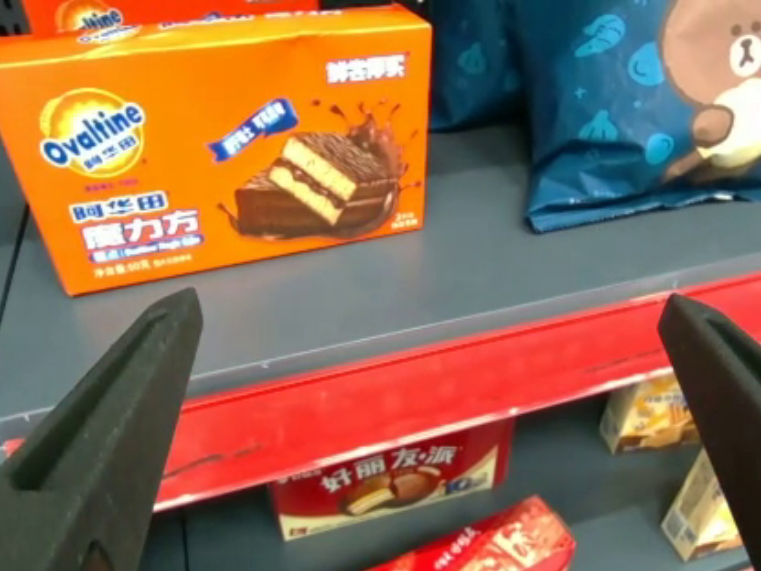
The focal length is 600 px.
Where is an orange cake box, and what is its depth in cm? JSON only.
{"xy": [214, 140], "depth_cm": 25.4}
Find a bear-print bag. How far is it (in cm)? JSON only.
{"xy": [690, 92], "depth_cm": 29.6}
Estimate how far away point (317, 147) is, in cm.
27.6
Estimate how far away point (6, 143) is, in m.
0.222
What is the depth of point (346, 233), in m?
0.310
